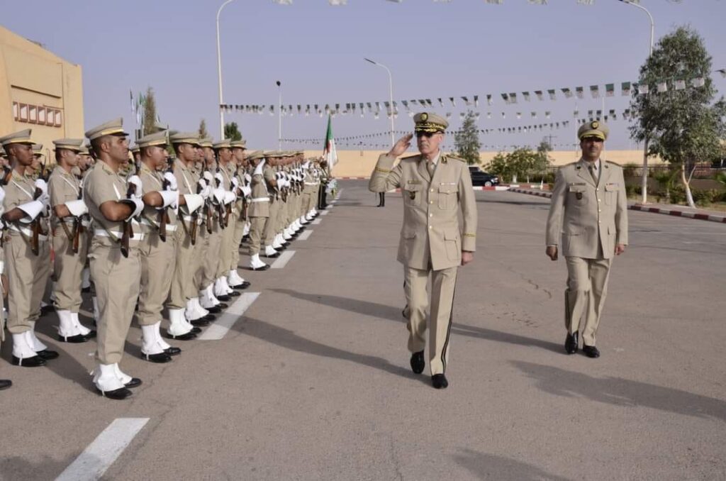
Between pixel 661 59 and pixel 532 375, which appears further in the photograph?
pixel 661 59

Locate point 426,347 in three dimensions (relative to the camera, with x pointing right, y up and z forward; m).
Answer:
(0.54, -0.91, 6.00)

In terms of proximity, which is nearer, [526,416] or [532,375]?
[526,416]

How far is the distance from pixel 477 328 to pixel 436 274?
1796mm

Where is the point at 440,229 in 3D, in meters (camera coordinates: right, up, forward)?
(0.55, 0.08, 4.96)

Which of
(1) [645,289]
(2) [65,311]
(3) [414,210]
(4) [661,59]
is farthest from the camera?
(4) [661,59]

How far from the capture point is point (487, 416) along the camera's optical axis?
4.29 meters

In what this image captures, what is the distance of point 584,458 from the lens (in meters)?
3.66

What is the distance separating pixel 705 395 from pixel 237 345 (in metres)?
3.61

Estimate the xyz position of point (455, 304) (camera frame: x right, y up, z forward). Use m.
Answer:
(1.02, -0.71, 7.69)

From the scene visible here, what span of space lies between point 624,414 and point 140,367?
11.5ft

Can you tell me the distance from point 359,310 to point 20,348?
10.8ft

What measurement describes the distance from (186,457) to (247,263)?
7470mm

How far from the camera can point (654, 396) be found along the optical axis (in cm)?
466

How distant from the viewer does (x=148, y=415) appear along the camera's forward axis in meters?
4.32

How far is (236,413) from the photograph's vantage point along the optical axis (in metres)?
4.33

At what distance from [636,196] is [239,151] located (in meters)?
26.4

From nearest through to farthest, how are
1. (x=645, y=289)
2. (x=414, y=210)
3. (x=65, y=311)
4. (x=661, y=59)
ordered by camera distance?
1. (x=414, y=210)
2. (x=65, y=311)
3. (x=645, y=289)
4. (x=661, y=59)

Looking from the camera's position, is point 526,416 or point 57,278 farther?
point 57,278

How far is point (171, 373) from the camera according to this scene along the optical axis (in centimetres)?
521

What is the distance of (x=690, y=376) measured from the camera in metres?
5.09

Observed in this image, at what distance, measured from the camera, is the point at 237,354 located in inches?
225

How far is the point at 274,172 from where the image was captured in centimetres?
1130
